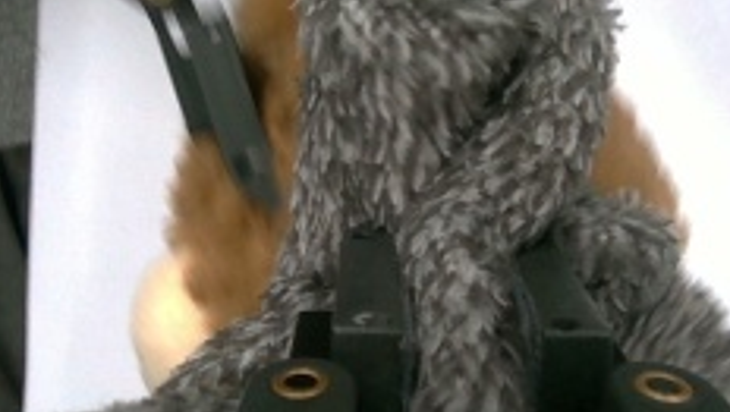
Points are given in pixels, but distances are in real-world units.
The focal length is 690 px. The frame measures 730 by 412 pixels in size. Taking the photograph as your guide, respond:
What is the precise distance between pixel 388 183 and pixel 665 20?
23.4 centimetres

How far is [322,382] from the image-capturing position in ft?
0.229

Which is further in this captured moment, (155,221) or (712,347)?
(155,221)

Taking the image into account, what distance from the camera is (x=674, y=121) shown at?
26.3cm

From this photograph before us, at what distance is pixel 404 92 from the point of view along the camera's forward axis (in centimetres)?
9.8

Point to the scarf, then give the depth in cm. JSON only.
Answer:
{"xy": [448, 83], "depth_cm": 10.1}

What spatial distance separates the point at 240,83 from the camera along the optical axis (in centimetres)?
13.4

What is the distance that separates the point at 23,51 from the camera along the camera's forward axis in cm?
109.8

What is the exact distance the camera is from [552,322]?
0.247 ft

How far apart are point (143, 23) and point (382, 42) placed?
0.209 m

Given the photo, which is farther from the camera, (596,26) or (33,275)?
(33,275)

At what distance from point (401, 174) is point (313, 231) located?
0.018 m

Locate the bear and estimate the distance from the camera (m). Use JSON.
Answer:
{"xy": [234, 215], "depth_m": 0.147}

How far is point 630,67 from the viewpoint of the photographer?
274mm

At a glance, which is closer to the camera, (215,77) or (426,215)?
(426,215)

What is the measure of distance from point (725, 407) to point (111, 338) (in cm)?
20.1

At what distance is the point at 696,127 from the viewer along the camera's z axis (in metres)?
0.263

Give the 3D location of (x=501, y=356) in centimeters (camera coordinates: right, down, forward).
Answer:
(1.6, 1.7, 7.8)

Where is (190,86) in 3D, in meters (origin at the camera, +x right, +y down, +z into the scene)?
(-0.034, -0.023, 0.135)
